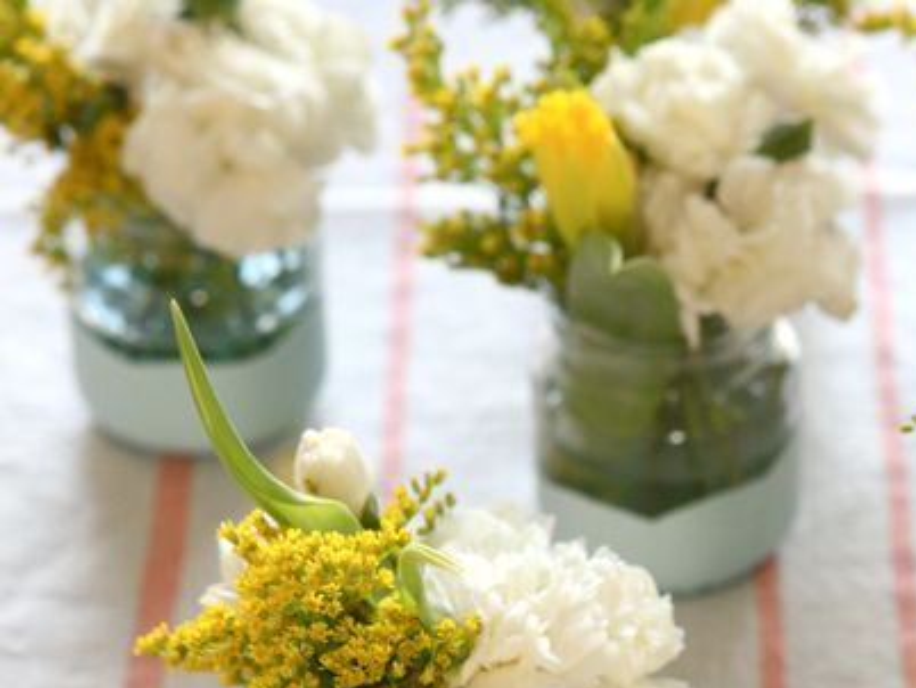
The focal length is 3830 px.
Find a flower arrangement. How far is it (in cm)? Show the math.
Location: (397, 654)
Edge pixels: (144, 654), (677, 627)
Apparent size = sqrt((677 - 144)^2 + (654 - 627)^2) = 534 px
Physical size ≈ 11.1 cm
Distance from the camera = focal length * physical size / apparent size = 3830 * 11.1 / 534 = 79.6 cm
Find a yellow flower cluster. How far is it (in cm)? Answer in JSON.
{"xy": [324, 654], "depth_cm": 77.8}
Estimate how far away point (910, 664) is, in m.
0.977
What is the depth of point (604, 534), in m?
0.993
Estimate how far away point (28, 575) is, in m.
1.012
